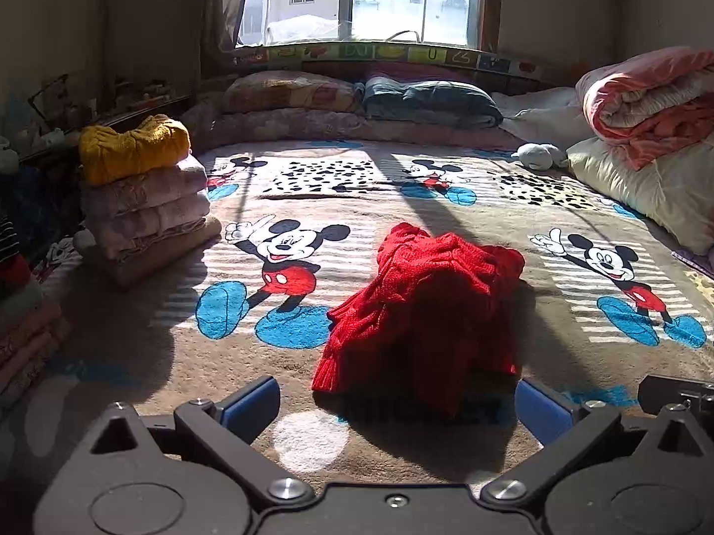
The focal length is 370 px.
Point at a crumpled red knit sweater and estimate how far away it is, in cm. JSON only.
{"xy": [426, 312], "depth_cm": 38.4}
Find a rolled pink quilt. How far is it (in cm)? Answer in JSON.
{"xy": [665, 99], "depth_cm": 75.6}
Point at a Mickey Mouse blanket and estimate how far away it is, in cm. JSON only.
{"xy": [570, 332], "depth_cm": 47.3}
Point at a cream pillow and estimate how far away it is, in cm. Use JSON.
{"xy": [680, 183], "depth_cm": 72.7}
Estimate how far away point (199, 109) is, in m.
1.38
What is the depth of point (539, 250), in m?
0.67
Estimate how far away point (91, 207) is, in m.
0.41
